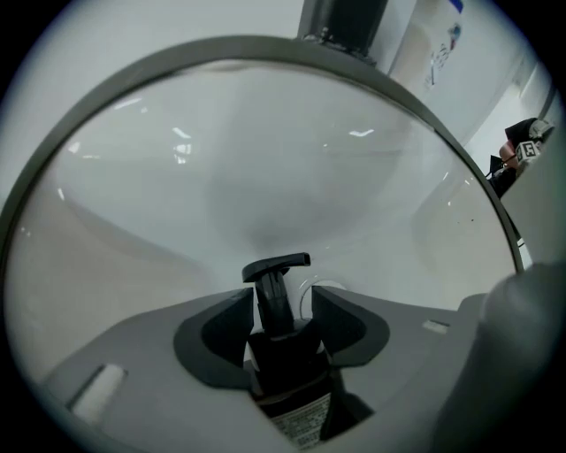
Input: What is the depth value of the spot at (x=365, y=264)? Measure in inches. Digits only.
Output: 4.9
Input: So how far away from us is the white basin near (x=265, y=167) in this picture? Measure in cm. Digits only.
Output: 12.0
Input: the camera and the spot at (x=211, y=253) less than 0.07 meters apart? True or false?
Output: False
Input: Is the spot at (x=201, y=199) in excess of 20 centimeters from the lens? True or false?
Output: False
